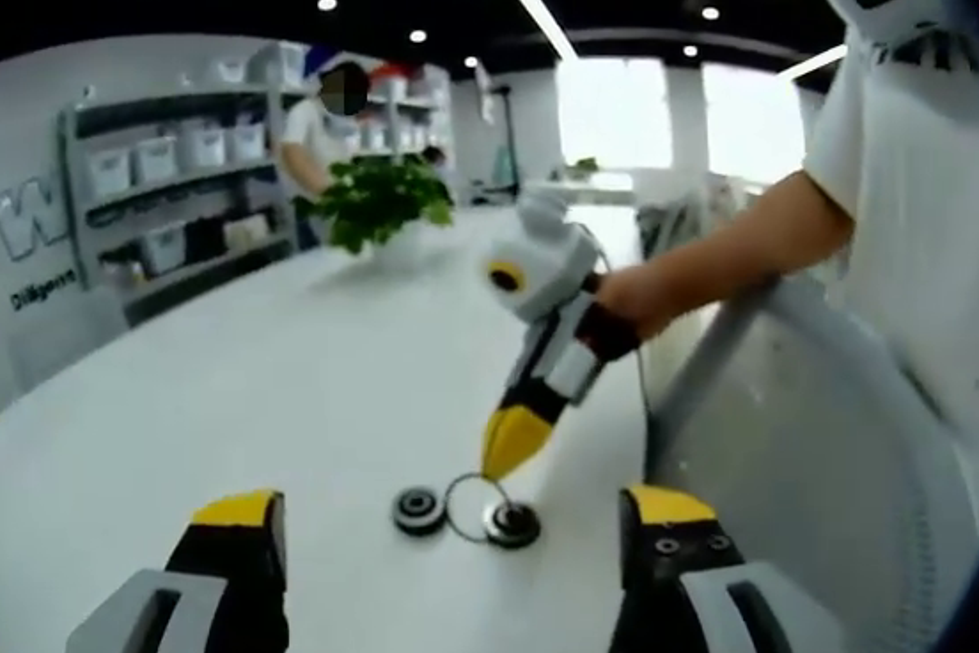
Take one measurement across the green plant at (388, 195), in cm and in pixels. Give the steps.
Real size ≈ 30.6 cm
Endpoints: (319, 217), (438, 180)
Size in the image = √((438 - 319)² + (217 - 180)²) = 125 px
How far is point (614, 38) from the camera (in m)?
3.471
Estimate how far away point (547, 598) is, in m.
0.199
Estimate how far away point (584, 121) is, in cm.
426.6
